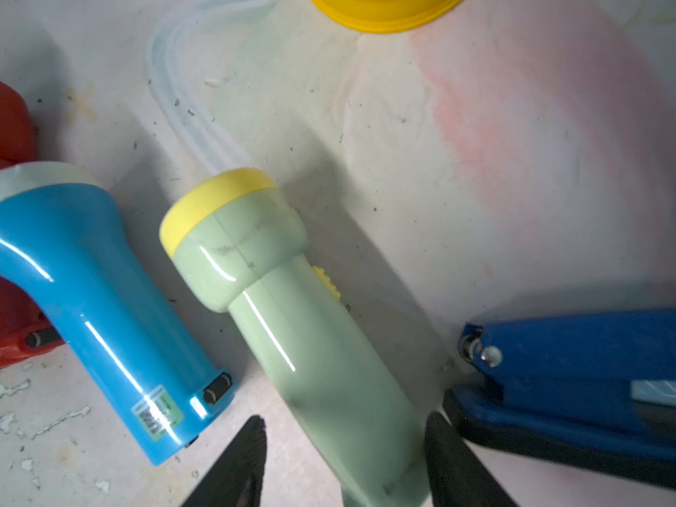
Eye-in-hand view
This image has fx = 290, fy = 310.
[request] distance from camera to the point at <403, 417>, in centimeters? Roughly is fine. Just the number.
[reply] 9
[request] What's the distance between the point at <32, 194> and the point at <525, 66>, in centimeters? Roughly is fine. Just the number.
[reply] 20
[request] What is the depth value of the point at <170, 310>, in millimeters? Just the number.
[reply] 126
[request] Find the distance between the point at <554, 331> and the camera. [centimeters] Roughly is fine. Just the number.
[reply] 9
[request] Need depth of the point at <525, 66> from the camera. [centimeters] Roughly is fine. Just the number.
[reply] 12
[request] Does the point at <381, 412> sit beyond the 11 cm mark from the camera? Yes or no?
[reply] No.
